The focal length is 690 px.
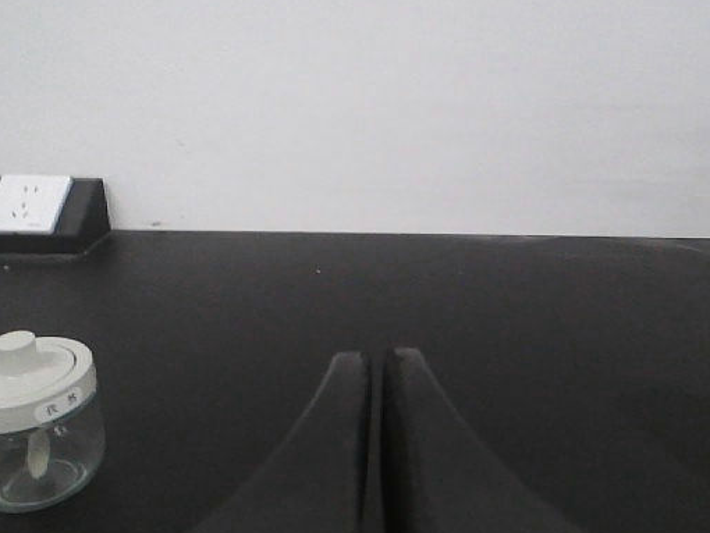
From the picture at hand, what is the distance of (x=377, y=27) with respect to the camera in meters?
0.772

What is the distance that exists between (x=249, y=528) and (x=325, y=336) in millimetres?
550

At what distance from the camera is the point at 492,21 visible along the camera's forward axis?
0.764 m

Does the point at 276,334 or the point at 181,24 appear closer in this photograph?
the point at 276,334

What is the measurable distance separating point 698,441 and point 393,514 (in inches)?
18.01

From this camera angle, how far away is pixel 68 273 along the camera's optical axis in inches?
29.58

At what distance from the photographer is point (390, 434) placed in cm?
9.9

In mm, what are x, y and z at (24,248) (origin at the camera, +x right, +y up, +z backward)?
(-375, 21, -805)

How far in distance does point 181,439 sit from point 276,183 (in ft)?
1.425

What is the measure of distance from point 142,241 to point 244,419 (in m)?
0.410

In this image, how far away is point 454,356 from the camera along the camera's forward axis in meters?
0.587

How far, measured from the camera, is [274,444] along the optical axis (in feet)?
1.572

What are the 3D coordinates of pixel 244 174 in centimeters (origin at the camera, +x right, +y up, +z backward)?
(-13.7, 11.4, -85.6)

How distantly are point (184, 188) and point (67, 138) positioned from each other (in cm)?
14.9

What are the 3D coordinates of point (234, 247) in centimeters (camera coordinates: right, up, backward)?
(-14.2, 2.3, -82.4)

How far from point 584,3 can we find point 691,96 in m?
0.172

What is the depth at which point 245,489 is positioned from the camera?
3.25 inches

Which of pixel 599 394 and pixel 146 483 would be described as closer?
pixel 146 483

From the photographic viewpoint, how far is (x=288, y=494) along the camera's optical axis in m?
0.078

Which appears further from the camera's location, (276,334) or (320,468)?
(276,334)

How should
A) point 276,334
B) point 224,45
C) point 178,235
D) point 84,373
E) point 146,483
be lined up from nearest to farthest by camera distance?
point 84,373 → point 146,483 → point 276,334 → point 224,45 → point 178,235

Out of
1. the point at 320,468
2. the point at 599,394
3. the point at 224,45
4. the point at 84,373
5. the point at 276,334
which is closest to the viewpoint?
the point at 320,468

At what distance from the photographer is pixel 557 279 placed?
73.6 cm
